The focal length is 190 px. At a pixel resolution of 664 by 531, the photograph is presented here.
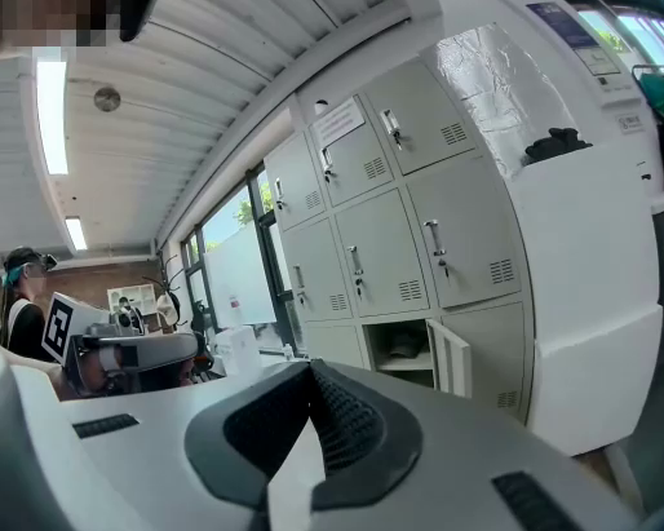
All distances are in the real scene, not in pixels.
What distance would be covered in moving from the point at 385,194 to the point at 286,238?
0.491 meters

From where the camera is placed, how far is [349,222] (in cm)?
73.0

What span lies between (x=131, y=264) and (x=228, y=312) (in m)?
3.514

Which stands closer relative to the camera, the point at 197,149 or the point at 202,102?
the point at 202,102

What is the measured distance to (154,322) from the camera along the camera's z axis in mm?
3040

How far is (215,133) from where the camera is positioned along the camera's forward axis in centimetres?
164.0

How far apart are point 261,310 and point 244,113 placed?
2.133 m

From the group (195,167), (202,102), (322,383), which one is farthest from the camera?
(195,167)

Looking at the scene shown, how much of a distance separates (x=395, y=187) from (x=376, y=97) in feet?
1.248

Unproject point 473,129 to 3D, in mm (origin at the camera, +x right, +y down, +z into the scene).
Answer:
(449, -416, 469)

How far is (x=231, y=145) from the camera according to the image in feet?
5.491

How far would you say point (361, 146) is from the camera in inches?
26.40

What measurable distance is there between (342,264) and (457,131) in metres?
0.612

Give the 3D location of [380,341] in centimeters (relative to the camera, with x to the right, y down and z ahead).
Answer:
(21.1, 32.5, 80.1)

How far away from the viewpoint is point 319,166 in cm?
77.1

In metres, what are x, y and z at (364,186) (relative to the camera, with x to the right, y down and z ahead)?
(0.123, -0.287, 0.683)

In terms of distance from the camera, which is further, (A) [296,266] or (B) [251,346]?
(B) [251,346]

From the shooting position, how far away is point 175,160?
1715 millimetres

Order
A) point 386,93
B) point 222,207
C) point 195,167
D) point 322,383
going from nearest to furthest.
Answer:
point 322,383, point 386,93, point 195,167, point 222,207

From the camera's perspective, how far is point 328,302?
31.81 inches

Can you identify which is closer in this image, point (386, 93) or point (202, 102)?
point (386, 93)

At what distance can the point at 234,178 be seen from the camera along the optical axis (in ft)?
6.947

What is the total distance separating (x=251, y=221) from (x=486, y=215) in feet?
7.285
